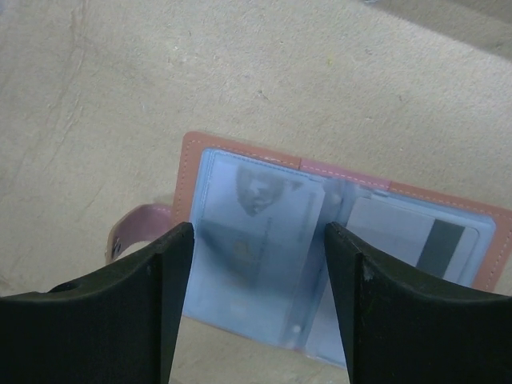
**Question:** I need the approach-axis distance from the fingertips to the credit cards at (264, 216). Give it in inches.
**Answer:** around 0.3 inches

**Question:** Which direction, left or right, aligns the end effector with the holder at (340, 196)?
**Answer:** right

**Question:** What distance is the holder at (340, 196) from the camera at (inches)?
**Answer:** around 5.7 inches

